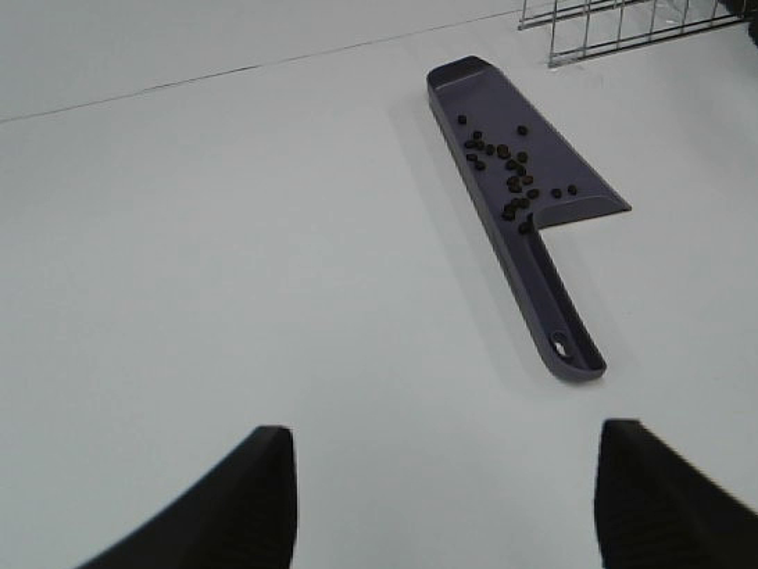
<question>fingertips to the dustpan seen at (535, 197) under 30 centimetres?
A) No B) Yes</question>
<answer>A)</answer>
